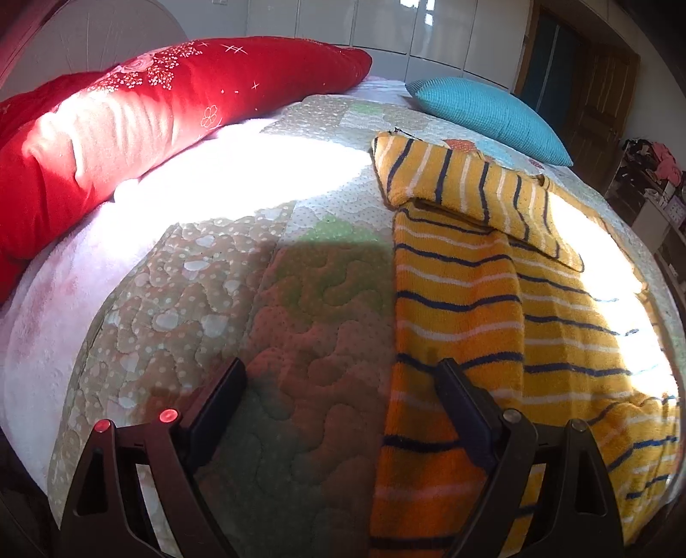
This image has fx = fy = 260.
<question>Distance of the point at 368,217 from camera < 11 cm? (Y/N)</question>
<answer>N</answer>
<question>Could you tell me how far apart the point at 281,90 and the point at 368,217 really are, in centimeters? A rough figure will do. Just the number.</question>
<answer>36</answer>
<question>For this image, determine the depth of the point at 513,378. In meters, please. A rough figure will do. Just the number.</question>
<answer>0.10</answer>
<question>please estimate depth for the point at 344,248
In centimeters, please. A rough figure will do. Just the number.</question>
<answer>17</answer>
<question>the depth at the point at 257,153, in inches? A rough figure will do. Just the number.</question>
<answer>10</answer>
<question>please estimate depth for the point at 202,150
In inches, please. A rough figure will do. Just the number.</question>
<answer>11</answer>
